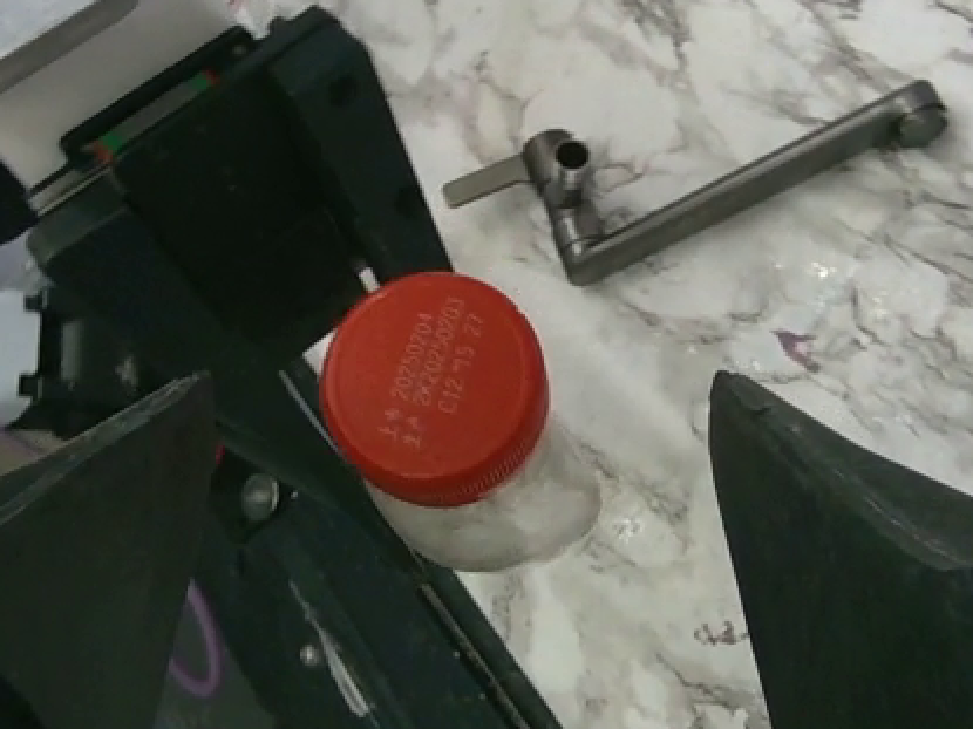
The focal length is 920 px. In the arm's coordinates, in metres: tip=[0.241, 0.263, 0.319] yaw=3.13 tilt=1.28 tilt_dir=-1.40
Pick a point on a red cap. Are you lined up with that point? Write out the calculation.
Red cap: pixel (434, 387)
Where the gripper would land if it went straight down: (469, 397)
Gap right in the image ≈ -0.005 m
Gap up in the image ≈ 0.002 m
Image right, in the arm's axes = (cos(yaw), sin(yaw)) = (cos(3.13), sin(3.13)) = (-1.000, 0.012)
Image up, in the arm's axes = (-sin(yaw), cos(yaw)) = (-0.012, -1.000)
Move = gap right × image right + gap up × image up = -0.005 × (-1.000, 0.012) + 0.002 × (-0.012, -1.000) = (0.005, -0.002) m
Goal = tip + move = (0.241, 0.263) + (0.005, -0.002) = (0.246, 0.261) m
Length of the move = √(0.005² + (-0.002)²) = 0.005 m
Lined up (within 0.02 m)? 0.005 < 0.02, so yes
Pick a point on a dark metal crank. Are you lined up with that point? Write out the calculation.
Dark metal crank: pixel (744, 188)
Where the gripper would land if it went straight down: (469, 397)
Gap right in the image ≈ -0.023 m, after correcting for the viewing angle (in raw pixels, the point is right of the landing spot)
Gap up in the image ≈ 0.157 m
Image right, in the arm's axes = (cos(yaw), sin(yaw)) = (cos(3.13), sin(3.13)) = (-1.000, 0.012)
Image up, in the arm's axes = (-sin(yaw), cos(yaw)) = (-0.012, -1.000)
Move = gap right × image right + gap up × image up = -0.023 × (-1.000, 0.012) + 0.157 × (-0.012, -1.000) = (0.021, -0.157) m
Goal = tip + move = (0.241, 0.263) + (0.021, -0.157) = (0.262, 0.106) m
Length of the move = √(0.021² + (-0.157)²) = 0.158 m
Lined up (within 0.02 m)? 0.158 ≥ 0.02, so no
